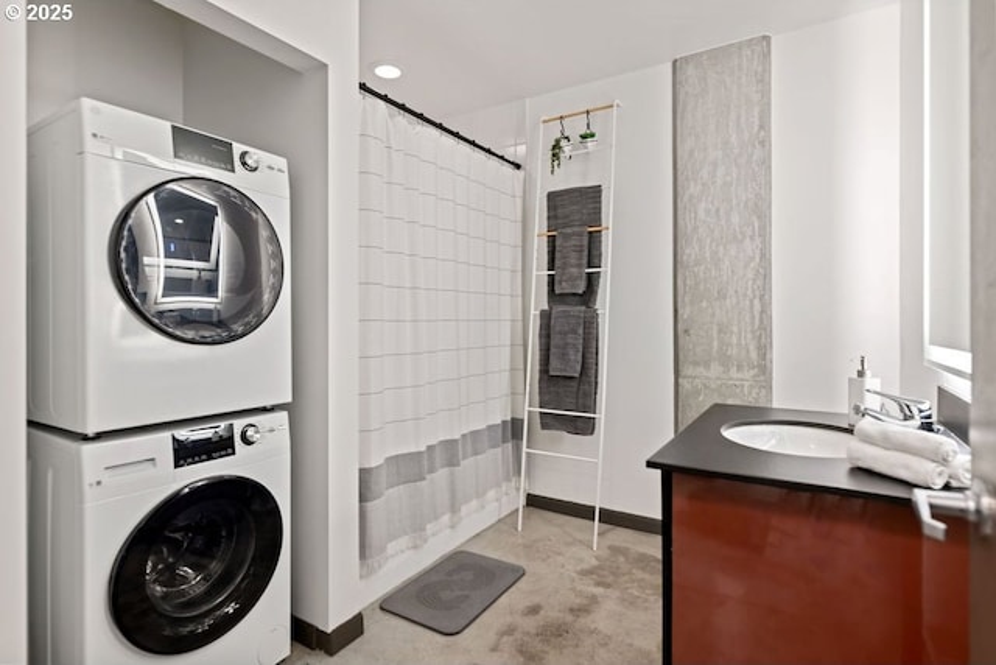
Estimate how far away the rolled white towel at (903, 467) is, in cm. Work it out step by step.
Edge pixels: (847, 449), (948, 480)
Actual span ≈ 23.7 cm
Span in the image = √((948 − 847)² + (480 − 449)²) = 106 px
Focal length ≈ 520 px
Depth = focal length × actual span ÷ span in the image = 520 × 23.7 ÷ 106 = 116.3 cm
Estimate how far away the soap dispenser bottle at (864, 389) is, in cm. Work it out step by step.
Edge pixels: (860, 355), (858, 419)
Actual span ≈ 21.1 cm
Span in the image = √((860 − 858)² + (419 − 355)²) = 64 px
Depth = focal length × actual span ÷ span in the image = 520 × 21.1 ÷ 64 = 171.4 cm
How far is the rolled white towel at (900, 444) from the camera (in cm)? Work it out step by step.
Edge pixels: (855, 425), (961, 453)
Actual span ≈ 24.7 cm
Span in the image = √((961 − 855)² + (453 − 425)²) = 110 px
Depth = focal length × actual span ÷ span in the image = 520 × 24.7 ÷ 110 = 116.8 cm
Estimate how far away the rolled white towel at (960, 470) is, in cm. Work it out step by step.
Edge pixels: (960, 453), (960, 488)
Actual span ≈ 7.2 cm
Span in the image = 488 − 453 = 35 px
Depth = focal length × actual span ÷ span in the image = 520 × 7.2 ÷ 35 = 107.0 cm
